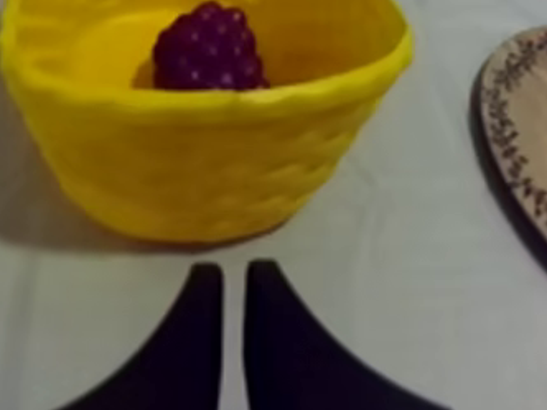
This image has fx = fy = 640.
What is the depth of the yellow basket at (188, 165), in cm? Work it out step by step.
True span ≈ 17.9 cm
Opposite edges: (0, 55), (411, 55)
Span in the image = 411 - 0 = 411 px
Distance from the camera = focal length * true span / span in the image = 640 * 17.9 / 411 = 27.9 cm
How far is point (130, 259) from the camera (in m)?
0.32
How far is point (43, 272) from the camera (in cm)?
31.3
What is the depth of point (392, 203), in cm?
36.6
